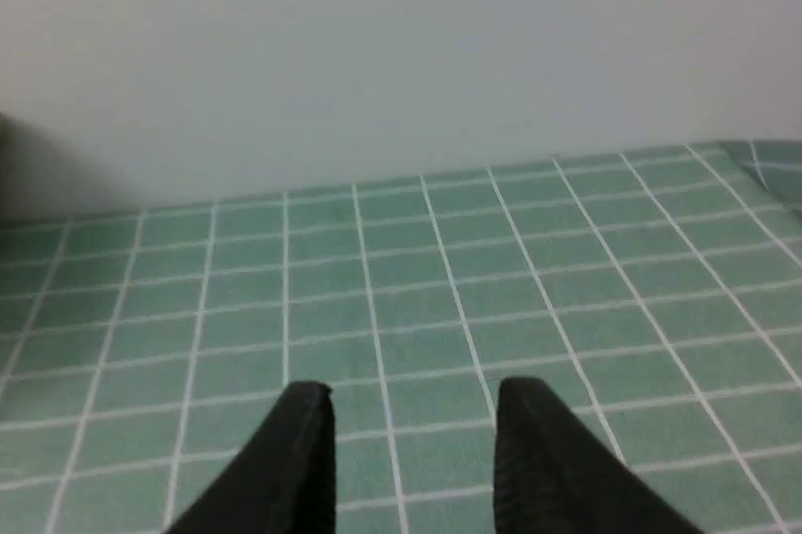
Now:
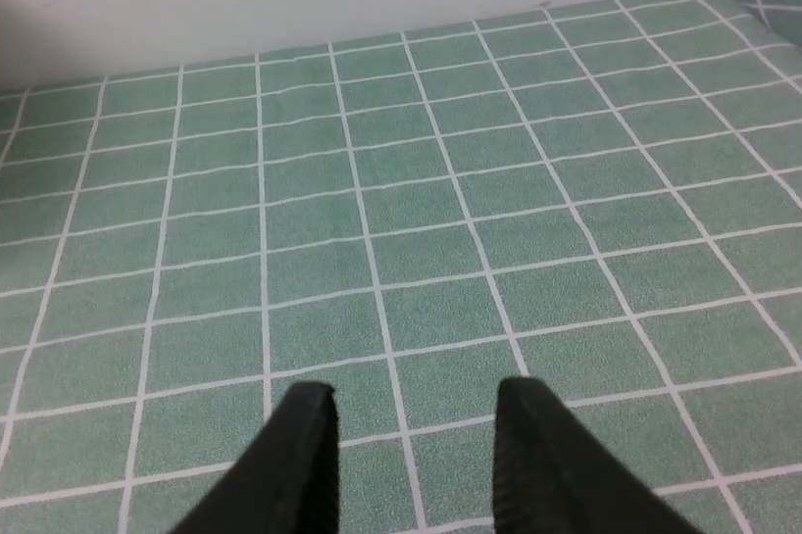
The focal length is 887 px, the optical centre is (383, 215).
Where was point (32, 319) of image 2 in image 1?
[68, 449]
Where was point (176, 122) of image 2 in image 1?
[208, 257]
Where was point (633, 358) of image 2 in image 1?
hidden
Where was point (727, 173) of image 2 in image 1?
[722, 332]
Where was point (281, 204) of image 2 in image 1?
[304, 343]
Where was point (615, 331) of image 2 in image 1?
hidden
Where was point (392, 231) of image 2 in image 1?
[406, 375]
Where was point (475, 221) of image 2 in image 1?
[484, 369]
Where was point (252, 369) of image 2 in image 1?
hidden
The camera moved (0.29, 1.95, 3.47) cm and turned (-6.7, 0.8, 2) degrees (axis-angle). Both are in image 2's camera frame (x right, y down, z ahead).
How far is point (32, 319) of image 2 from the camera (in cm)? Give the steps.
Match in image 1: (68, 449)
Lens distortion: small
With the camera's turn undone = (68, 449) rotated by (6.7, -0.8, -2) degrees = (68, 353)
Shift in x = 68 − 32 = 36 px
Pixels from centre = 68 − 383 = -315 px
Depth = (focal length × move right − pixels from centre × move ahead) / shift = (887 × 0.29 − (-315) × 3.47) / 36 = (257.23 − (-1093.05)) / 36 = 1350.28 / 36 = 37.5 cm
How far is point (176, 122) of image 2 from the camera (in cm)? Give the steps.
Match in image 1: (208, 257)
Lens distortion: small
With the camera's turn undone = (208, 257) rotated by (6.7, -0.8, -2) degrees = (195, 159)
Shift in y = 159 − 122 = 37 px
Pixels from centre = 159 − 215 = -56 px
Depth = (focal length × move down − pixels from centre × move ahead) / shift = (887 × 1.95 − (-56) × 3.47) / 37 = (1729.65 − (-194.32)) / 37 = 1923.97 / 37 = 52.0 cm
